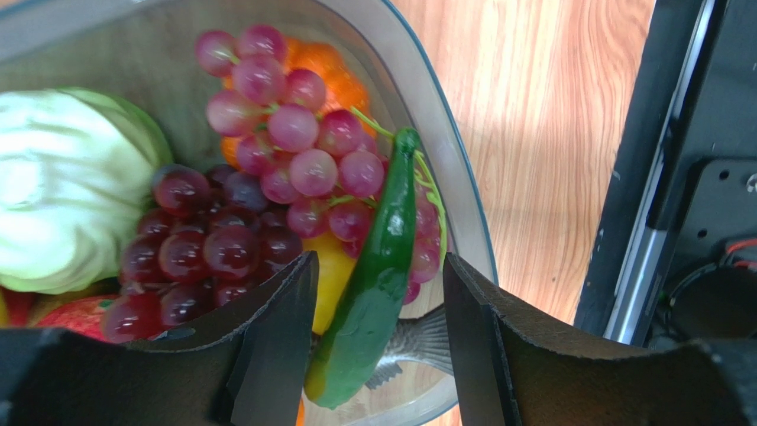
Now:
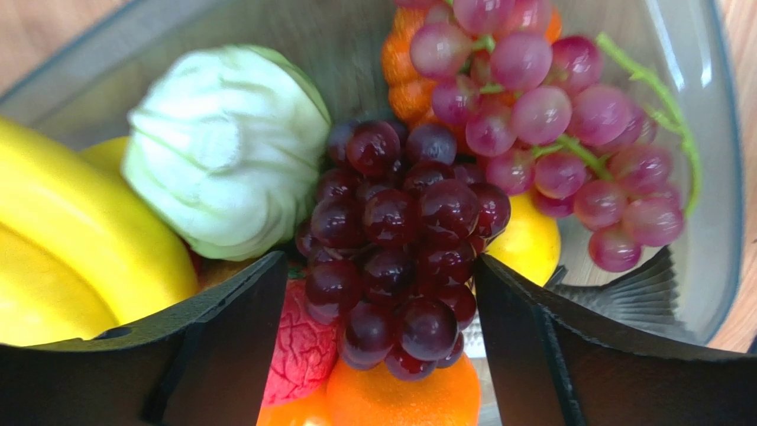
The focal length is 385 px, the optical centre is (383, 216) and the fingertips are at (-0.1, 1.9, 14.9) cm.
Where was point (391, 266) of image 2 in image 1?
[185, 299]
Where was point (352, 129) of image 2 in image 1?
[165, 174]
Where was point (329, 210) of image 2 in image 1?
[136, 247]
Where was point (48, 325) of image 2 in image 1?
out of view
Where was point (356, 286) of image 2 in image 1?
[153, 318]
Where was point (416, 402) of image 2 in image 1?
out of view
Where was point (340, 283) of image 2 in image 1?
[136, 315]
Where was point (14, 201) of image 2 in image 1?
out of view
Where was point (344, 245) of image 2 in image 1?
[151, 279]
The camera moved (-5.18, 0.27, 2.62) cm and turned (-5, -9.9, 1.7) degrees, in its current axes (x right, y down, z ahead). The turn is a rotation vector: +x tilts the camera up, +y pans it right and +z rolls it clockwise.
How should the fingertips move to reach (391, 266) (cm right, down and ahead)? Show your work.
Match in image 1: (185, 299)
Lens distortion: small
With the camera's turn undone = (185, 299) rotated by (5, 9.9, -1.7) degrees = (267, 264)
Disparity in x = 267 - 391 = -124 px
Pixels from centre = 267 - 383 = -116 px
Depth = (focal length * move right - pixels from centre * move ahead) / disparity = (385 * (-5.18) - (-116) * 2.62) / (-124) = (-1994.3 - (-303.92)) / (-124) = -1690.38 / (-124) = 13.6 cm
Right of the camera = (x - centre x) * depth / focal length = (391 - 383) * 13.6 / 385 = 0.3 cm
Down from the camera = (y - centre y) * depth / focal length = (266 - 216) * 13.6 / 385 = 1.8 cm
From the fingertips = (right, down, depth) - fingertips = (0.3, 1.8, 13.6) - (-0.1, 1.9, 14.9) = (0.4, -0.1, -1.3) cm
Between the fingers? maybe
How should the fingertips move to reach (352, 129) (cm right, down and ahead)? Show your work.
Match in image 1: (165, 174)
Lens distortion: small
With the camera's turn undone = (165, 174) rotated by (5, 9.9, -1.7) degrees = (242, 149)
Disparity in x = 242 - 352 = -110 px
Pixels from centre = 242 - 383 = -141 px
Depth = (focal length * move right - pixels from centre * move ahead) / disparity = (385 * (-5.18) - (-141) * 2.62) / (-110) = (-1994.3 - (-369.42)) / (-110) = -1624.88 / (-110) = 14.8 cm
Right of the camera = (x - centre x) * depth / focal length = (352 - 383) * 14.8 / 385 = -1.2 cm
Down from the camera = (y - centre y) * depth / focal length = (129 - 216) * 14.8 / 385 = -3.3 cm
From the fingertips = (right, down, depth) - fingertips = (-1.2, -3.3, 14.8) - (-0.1, 1.9, 14.9) = (-1.1, -5.2, -0.1) cm
Between the fingers? no
